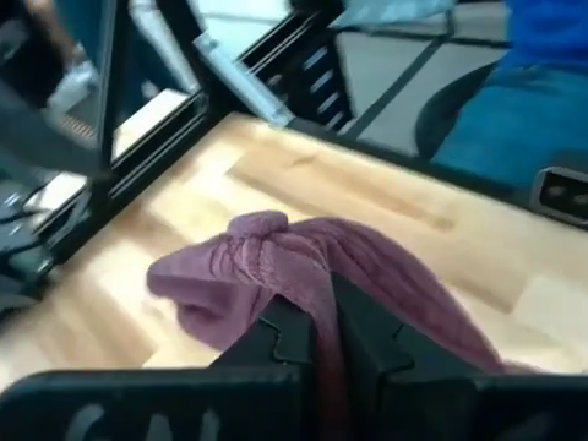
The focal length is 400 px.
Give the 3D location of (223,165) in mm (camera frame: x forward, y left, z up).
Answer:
(502, 89, 69)

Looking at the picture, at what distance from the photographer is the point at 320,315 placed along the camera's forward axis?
81mm

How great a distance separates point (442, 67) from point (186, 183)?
1799mm

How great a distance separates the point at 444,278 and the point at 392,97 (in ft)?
5.721

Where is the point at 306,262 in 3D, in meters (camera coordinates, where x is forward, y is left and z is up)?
(0.102, -0.003, -0.011)

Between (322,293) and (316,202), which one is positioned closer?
(322,293)

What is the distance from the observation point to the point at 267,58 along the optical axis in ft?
1.973

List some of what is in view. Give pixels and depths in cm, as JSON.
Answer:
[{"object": "hat", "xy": [300, 263], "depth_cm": 10.1}]

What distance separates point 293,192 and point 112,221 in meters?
0.242

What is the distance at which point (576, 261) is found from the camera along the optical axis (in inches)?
11.53

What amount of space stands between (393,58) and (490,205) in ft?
6.573

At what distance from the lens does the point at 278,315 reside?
0.253 feet

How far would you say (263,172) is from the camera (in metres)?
0.468

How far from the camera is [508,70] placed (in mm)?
595

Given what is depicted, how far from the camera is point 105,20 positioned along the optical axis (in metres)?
0.397

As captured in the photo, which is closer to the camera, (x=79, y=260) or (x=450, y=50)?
(x=79, y=260)

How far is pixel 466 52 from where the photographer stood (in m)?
1.957

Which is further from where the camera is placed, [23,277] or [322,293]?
[23,277]
